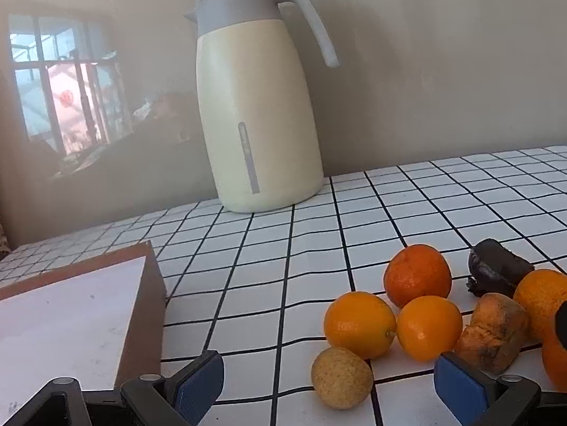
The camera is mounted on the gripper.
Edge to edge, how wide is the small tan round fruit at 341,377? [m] 0.028 m
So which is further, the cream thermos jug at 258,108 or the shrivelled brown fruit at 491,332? The cream thermos jug
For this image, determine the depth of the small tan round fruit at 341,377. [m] 0.161 m
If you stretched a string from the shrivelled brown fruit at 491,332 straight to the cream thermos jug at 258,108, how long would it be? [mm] 338 mm
